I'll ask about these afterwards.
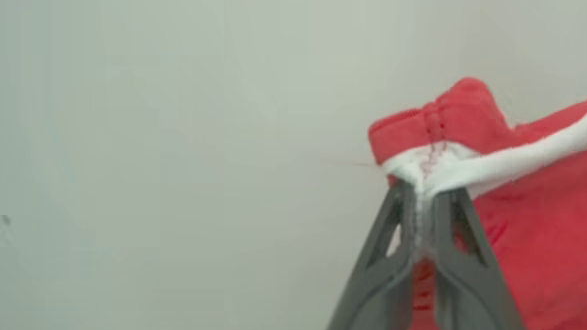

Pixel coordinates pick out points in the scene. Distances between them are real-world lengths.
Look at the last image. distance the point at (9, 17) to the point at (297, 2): 218 mm.
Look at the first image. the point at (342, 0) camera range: 481 mm.
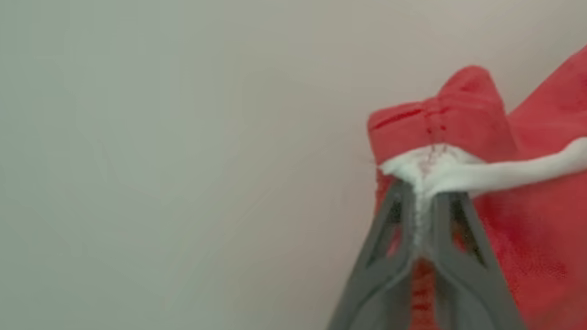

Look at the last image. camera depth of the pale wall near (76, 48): 184 mm.
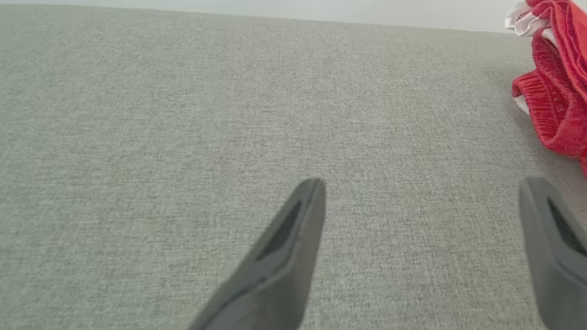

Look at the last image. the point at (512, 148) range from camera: 237 mm.
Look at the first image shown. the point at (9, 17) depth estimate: 375 mm.
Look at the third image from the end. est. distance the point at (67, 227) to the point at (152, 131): 97 mm.
